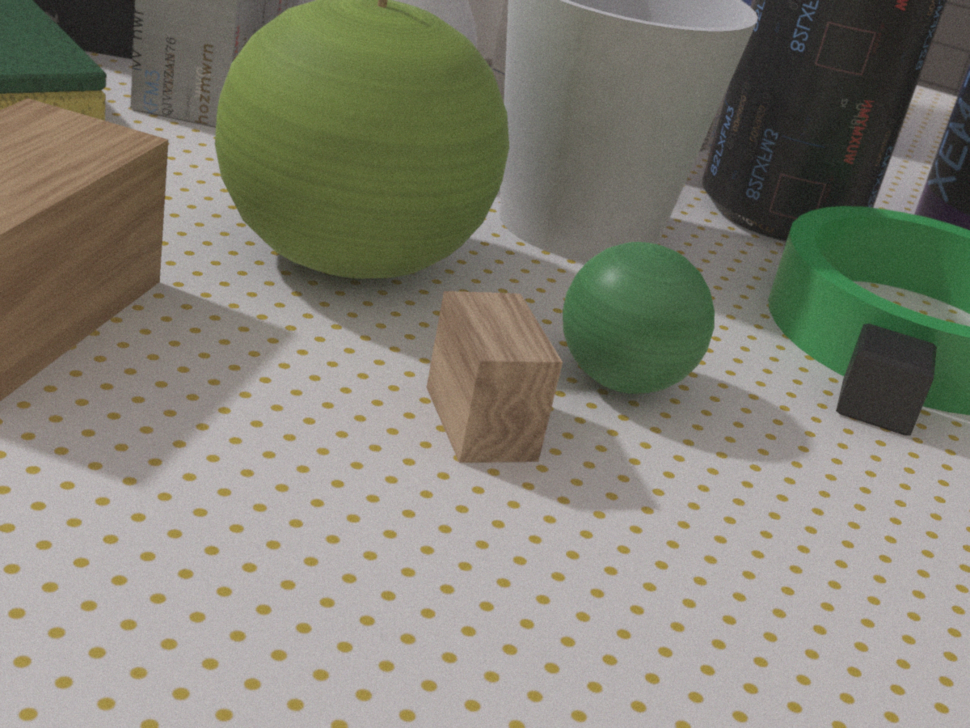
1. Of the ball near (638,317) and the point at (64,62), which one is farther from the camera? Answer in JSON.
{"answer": "point at (64,62)"}
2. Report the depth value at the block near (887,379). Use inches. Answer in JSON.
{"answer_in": 13.7}
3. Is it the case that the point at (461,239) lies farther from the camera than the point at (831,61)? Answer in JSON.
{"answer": false}
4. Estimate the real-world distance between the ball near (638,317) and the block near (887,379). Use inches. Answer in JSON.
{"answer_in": 3.0}
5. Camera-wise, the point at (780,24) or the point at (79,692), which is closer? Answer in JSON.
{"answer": "point at (79,692)"}
